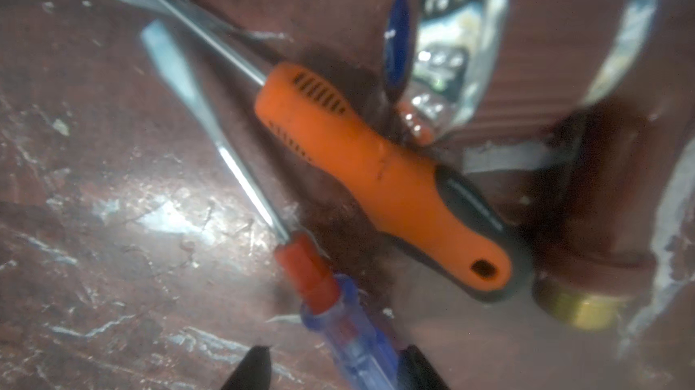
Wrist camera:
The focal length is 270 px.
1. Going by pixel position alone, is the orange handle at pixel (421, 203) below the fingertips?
No
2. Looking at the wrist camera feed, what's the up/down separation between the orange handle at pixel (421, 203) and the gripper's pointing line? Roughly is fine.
Up: 6 centimeters
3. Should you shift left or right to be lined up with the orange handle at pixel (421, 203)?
Right
